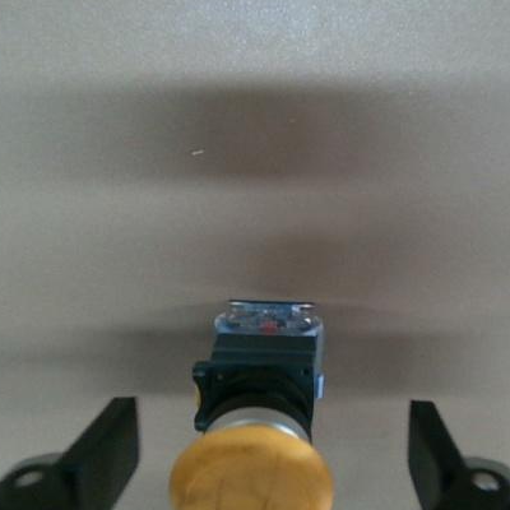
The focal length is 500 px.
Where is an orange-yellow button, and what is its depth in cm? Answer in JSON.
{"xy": [251, 485], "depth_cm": 11.0}
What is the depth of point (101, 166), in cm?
16.6
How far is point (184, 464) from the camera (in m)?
0.11
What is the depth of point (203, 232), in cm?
17.4
